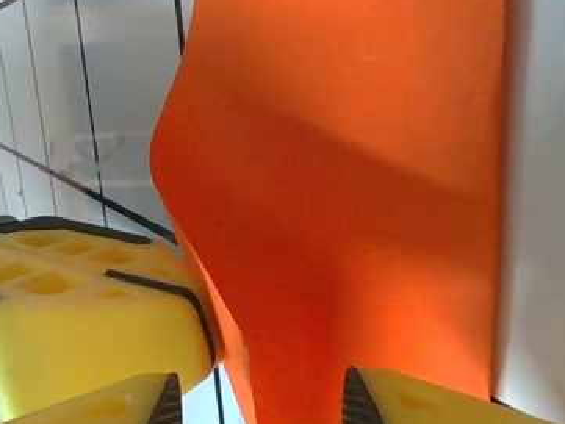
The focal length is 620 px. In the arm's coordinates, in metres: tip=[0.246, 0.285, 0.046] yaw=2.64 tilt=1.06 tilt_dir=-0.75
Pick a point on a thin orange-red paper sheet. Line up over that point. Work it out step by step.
Thin orange-red paper sheet: pixel (329, 140)
Spot straight below the gripper: (420, 344)
Error right in the picture ≈ -0.026 m
Error up in the picture ≈ 0.033 m
Picture right, in the arm's axes = (cos(yaw), sin(yaw)) = (cos(2.64), sin(2.64)) = (-0.877, 0.481)
Picture up, in the arm's axes = (-sin(yaw), cos(yaw)) = (-0.481, -0.877)
Move = error right × picture right + error up × picture up = -0.026 × (-0.877, 0.481) + 0.033 × (-0.481, -0.877) = (0.007, -0.041) m
New position = tip + move = (0.246, 0.285) + (0.007, -0.041) = (0.253, 0.244) m
Length of the move = √(0.007² + (-0.041)²) = 0.042 m
Lined up before moving (within 0.02 m)? 0.042 ≥ 0.02, so no
